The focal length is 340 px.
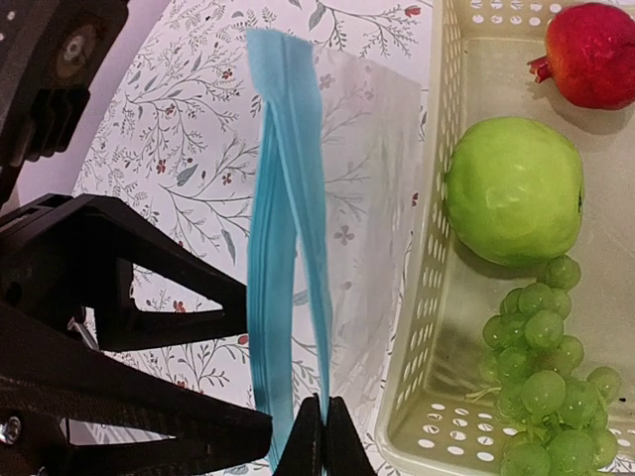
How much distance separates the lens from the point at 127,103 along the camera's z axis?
0.42 metres

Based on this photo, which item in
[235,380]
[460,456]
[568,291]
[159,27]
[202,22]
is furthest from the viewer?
[159,27]

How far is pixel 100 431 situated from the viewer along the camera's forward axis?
13.43 inches

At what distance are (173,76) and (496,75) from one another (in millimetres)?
373

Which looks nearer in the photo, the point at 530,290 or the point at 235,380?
the point at 530,290

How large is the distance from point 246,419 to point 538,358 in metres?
0.12

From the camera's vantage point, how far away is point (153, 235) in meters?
0.11

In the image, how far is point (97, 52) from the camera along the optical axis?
7.3cm

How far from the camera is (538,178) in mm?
124

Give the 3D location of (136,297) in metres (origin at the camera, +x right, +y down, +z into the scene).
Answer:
(-0.203, 0.067, 0.335)

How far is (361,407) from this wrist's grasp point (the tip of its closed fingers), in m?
0.14

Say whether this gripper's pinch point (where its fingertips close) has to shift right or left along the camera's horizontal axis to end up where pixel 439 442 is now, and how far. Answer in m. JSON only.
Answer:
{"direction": "right", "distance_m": 0.055}

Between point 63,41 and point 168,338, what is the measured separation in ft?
0.37

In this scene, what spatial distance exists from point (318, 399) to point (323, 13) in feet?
1.10

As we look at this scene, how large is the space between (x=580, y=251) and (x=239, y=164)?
0.918 ft

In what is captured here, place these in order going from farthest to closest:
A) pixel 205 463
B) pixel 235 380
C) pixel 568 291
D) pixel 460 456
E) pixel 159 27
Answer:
pixel 159 27
pixel 235 380
pixel 568 291
pixel 460 456
pixel 205 463

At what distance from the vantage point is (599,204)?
0.17 m

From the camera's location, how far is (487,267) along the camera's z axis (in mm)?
196

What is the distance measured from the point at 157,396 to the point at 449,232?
192 millimetres

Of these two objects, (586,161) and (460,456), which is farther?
(586,161)

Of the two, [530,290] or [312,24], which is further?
[312,24]

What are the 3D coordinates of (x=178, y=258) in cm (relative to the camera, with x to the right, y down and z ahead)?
(-5.0, 0.8, 11.4)

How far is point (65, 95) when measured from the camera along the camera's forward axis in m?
0.07

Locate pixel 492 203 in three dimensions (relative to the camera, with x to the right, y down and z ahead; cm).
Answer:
(7.7, -1.4, 13.6)

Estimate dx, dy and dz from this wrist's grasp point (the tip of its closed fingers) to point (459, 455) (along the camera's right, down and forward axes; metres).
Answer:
(0.061, 0.046, 0.027)

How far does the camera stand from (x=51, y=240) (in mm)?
83

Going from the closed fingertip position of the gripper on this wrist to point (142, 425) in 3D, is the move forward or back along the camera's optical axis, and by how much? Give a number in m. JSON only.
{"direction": "back", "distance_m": 0.035}
